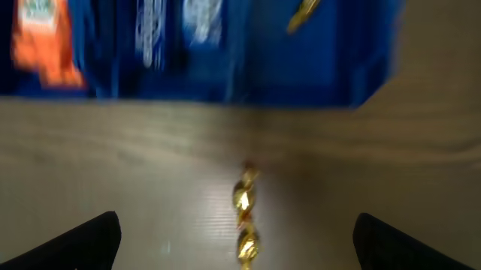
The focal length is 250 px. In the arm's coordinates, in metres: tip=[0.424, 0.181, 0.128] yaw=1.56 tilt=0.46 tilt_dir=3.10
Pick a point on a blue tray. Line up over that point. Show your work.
Blue tray: at (301, 86)
Spot straight below the gripper: (237, 162)
Error right in the picture ≈ 0.058 m
Error up in the picture ≈ 0.076 m
Picture right, in the arm's axes = (cos(yaw), sin(yaw)) = (cos(1.56), sin(1.56)) = (0.011, 1.000)
Picture up, in the arm's axes = (-sin(yaw), cos(yaw)) = (-1.000, 0.011)
Move = error right · picture right + error up · picture up = 0.058 · (0.011, 1.000) + 0.076 · (-1.000, 0.011) = (-0.075, 0.059) m
Target = tip + move = (0.424, 0.181) + (-0.075, 0.059) = (0.349, 0.240) m
Length of the move = √((-0.075)² + 0.059²) = 0.095 m
Already lined up (within 0.02 m)? 0.095 ≥ 0.02, so no
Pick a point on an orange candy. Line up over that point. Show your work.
Orange candy: at (41, 34)
Spot straight below the gripper: (237, 162)
Error right in the picture ≈ -0.152 m
Error up in the picture ≈ 0.102 m
Picture right, in the arm's axes = (cos(yaw), sin(yaw)) = (cos(1.56), sin(1.56)) = (0.011, 1.000)
Picture up, in the arm's axes = (-sin(yaw), cos(yaw)) = (-1.000, 0.011)
Move = error right · picture right + error up · picture up = -0.152 · (0.011, 1.000) + 0.102 · (-1.000, 0.011) = (-0.104, -0.151) m
Target = tip + move = (0.424, 0.181) + (-0.104, -0.151) = (0.320, 0.030) m
Length of the move = √((-0.104)² + (-0.151)²) = 0.183 m
Already lined up (within 0.02 m)? 0.183 ≥ 0.02, so no
